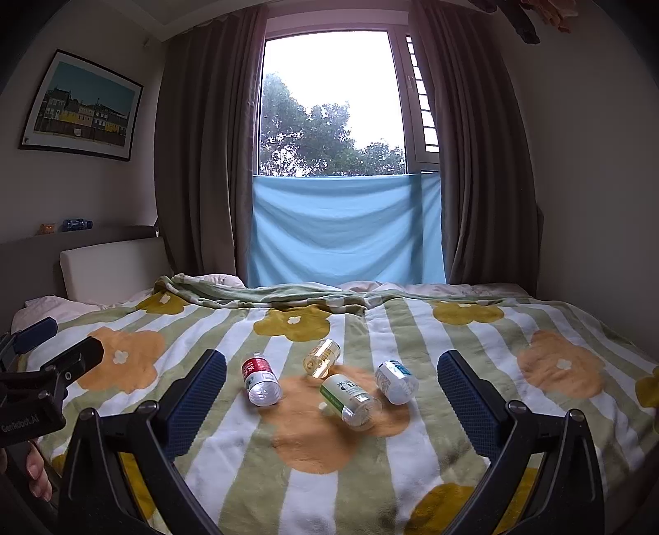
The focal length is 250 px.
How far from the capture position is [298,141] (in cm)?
121.1

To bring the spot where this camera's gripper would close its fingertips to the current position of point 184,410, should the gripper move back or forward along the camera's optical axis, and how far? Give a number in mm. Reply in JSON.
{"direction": "back", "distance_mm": 58}

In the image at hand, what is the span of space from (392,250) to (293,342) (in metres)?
0.87

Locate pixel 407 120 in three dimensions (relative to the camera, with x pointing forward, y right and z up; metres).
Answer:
(1.130, 0.414, 0.868)

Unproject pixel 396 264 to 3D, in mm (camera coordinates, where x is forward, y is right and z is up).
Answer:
(1362, 363, 87)

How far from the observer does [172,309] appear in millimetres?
786

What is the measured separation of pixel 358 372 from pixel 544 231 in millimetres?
1269

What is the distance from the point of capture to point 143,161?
97.8 cm

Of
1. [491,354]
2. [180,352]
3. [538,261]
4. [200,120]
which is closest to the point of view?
[491,354]

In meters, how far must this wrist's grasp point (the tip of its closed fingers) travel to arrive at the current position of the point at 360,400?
0.27

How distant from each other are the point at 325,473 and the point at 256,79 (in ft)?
4.98

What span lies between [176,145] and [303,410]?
132.4 cm

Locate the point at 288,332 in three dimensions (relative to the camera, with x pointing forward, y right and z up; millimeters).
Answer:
(725, -123, -152)

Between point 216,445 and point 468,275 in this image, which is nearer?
point 216,445

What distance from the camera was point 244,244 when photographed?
120.8cm

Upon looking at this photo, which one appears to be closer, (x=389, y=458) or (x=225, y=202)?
(x=389, y=458)

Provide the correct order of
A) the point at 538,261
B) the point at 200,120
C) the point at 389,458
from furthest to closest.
the point at 538,261
the point at 200,120
the point at 389,458

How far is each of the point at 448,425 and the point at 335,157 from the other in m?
1.28

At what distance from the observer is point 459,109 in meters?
0.92

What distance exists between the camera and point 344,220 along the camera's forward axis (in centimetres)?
129.8

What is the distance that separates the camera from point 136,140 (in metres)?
0.89

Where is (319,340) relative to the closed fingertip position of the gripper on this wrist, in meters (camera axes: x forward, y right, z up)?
(0.554, -0.032, -0.128)

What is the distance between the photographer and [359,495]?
0.740 feet

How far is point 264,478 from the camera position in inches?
10.00

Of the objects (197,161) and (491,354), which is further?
(197,161)

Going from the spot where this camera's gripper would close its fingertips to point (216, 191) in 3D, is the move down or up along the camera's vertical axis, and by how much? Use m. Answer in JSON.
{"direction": "up", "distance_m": 0.453}

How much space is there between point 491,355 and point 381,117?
1273 millimetres
